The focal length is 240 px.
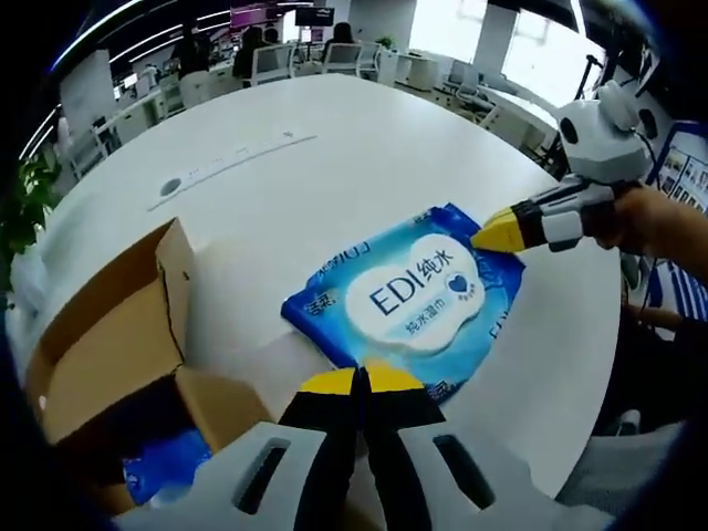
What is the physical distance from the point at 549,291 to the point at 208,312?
346 mm

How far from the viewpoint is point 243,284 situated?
181mm

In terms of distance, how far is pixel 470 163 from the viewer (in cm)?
34.1

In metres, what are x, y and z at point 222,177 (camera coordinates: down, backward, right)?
(-0.118, -0.265, -0.191)

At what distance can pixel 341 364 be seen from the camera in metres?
0.121

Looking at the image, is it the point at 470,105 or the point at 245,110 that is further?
the point at 470,105

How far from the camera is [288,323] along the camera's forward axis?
6.58 inches

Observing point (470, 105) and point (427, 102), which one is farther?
point (470, 105)

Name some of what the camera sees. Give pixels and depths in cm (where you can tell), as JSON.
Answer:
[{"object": "open brown cardboard shoe box", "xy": [111, 354]}, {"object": "white round desk", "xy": [332, 155], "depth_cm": 30.5}, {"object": "white label", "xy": [412, 297], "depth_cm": 15.0}]

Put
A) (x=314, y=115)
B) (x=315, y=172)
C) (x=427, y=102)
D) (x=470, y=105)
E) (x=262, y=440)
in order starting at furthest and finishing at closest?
(x=470, y=105) > (x=427, y=102) > (x=314, y=115) > (x=315, y=172) > (x=262, y=440)

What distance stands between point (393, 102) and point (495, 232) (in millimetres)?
521

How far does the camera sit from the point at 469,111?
278.6cm

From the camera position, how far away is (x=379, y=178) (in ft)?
0.918

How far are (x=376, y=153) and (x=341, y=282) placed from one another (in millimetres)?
244

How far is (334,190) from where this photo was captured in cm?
25.9

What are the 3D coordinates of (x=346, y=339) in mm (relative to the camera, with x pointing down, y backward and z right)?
(44, -130, -9)

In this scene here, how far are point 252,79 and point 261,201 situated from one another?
2338 millimetres

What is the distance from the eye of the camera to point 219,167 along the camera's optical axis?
280 millimetres
